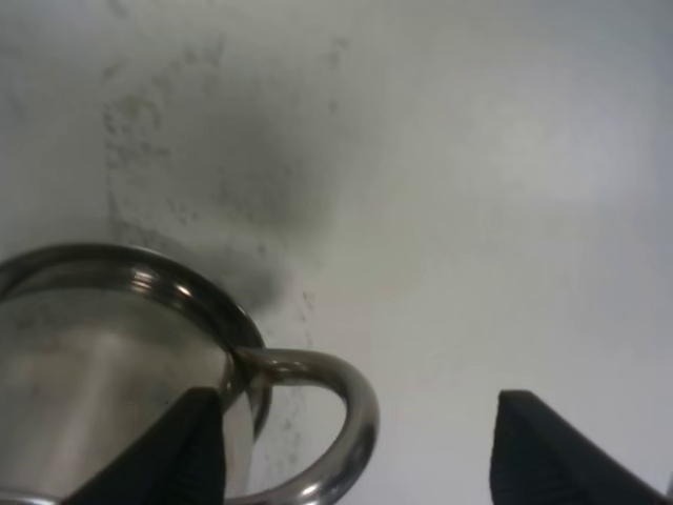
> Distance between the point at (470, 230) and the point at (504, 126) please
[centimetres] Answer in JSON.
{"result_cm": 3.2}
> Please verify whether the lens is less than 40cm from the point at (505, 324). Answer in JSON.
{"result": true}
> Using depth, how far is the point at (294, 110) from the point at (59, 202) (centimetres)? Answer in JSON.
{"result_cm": 6.7}
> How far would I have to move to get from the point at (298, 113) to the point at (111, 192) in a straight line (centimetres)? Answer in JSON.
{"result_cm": 5.4}
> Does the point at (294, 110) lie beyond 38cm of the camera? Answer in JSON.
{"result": false}
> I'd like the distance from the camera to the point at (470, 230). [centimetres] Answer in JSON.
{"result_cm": 18.9}
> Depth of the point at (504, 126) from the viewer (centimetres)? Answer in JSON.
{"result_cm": 17.6}
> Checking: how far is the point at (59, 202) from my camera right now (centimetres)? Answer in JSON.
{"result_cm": 17.1}
